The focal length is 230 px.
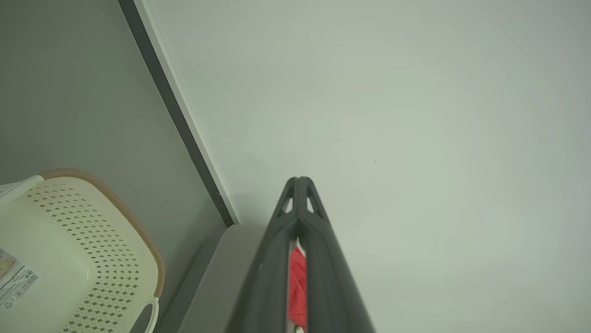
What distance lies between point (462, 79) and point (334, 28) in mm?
288

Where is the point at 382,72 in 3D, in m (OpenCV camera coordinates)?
(0.184, -0.223, 0.482)

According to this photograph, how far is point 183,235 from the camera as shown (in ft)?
2.172

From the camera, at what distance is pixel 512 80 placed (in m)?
0.414

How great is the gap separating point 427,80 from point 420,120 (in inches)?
3.32

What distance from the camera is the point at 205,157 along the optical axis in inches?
27.55

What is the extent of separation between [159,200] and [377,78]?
625 mm

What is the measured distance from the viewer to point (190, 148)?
2.247 ft

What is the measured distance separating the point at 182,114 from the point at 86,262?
0.415 m

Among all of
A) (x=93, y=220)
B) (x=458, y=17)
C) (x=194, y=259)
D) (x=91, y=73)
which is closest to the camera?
(x=93, y=220)

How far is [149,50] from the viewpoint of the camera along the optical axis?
526mm

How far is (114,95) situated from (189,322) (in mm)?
573

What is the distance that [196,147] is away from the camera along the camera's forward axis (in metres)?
0.686

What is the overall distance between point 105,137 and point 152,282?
0.336 m

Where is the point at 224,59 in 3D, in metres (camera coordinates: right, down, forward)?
(-0.182, -0.286, 0.547)

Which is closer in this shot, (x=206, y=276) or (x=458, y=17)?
(x=458, y=17)

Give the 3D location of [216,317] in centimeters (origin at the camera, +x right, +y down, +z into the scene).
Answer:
(-19.9, 34.8, 53.1)

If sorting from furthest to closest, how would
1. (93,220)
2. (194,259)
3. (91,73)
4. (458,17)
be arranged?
(194,259) → (91,73) → (458,17) → (93,220)

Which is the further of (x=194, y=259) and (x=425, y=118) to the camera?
(x=194, y=259)

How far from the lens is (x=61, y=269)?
368 mm

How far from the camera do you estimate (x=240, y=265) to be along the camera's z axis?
2.083ft

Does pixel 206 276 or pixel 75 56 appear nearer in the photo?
pixel 75 56

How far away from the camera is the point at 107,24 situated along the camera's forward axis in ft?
1.587
